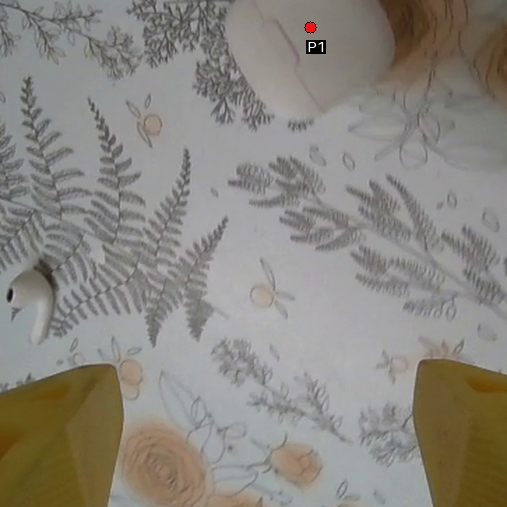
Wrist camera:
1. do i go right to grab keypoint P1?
Yes.
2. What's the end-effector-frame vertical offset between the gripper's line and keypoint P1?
1.8 inches up.
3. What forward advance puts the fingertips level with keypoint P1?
~3.6 inches.
